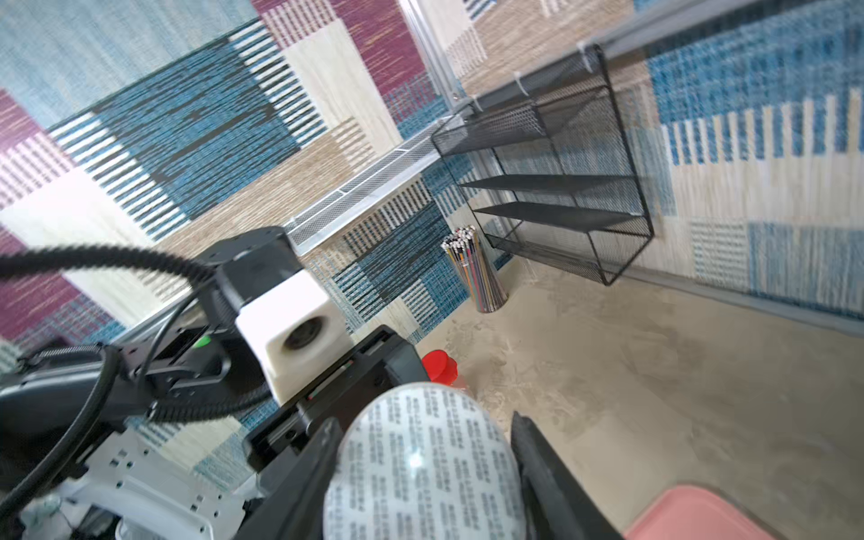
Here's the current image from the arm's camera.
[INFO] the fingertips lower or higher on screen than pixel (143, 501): Higher
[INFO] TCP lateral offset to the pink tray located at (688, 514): Right 26 cm
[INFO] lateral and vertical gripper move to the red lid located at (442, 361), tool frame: Right 2 cm / down 28 cm
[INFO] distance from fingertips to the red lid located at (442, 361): 44 cm
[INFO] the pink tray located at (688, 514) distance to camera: 31 cm
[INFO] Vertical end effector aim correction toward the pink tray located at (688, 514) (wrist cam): Down
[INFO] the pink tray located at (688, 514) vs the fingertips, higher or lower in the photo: Lower
